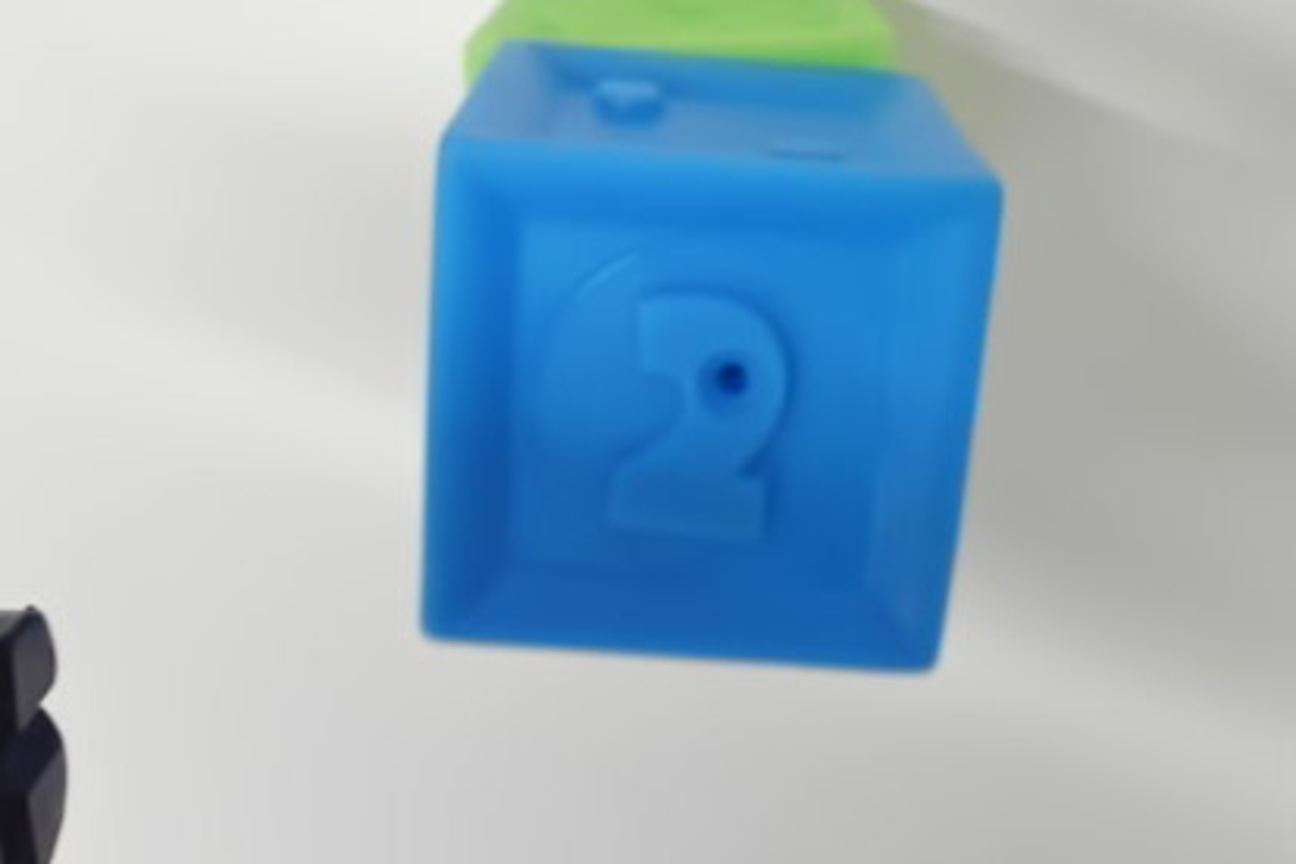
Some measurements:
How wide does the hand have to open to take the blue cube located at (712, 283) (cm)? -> 5.2 centimeters
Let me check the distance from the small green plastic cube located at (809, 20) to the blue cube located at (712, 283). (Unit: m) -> 0.074 meters
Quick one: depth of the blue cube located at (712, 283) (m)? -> 0.151 meters
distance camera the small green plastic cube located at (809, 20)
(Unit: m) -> 0.215 meters
